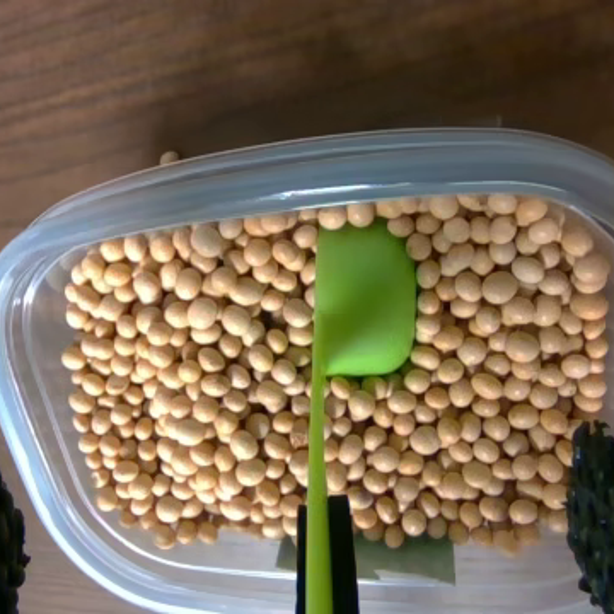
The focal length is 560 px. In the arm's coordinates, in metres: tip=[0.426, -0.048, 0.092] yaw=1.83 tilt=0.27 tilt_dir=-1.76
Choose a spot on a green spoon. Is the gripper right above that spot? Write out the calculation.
Green spoon: at (367, 289)
Going straight down, the gripper lands at: (322, 381)
Error right in the image: about 0.010 m
Error up in the image: about 0.026 m
Image right, in the arm's axes = (cos(yaw), sin(yaw)) = (cos(1.83), sin(1.83)) = (-0.256, 0.967)
Image up, in the arm's axes = (-sin(yaw), cos(yaw)) = (-0.967, -0.256)
Move = error right * image right + error up * image up = 0.010 * (-0.256, 0.967) + 0.026 * (-0.967, -0.256) = (-0.028, 0.003) m
New position = tip + move = (0.426, -0.048) + (-0.028, 0.003) = (0.398, -0.045) m
Length of the move = sqrt((-0.028)^2 + 0.003^2) = 0.028 m
Lined up (within 0.02 m)? 0.028 >= 0.02, so no
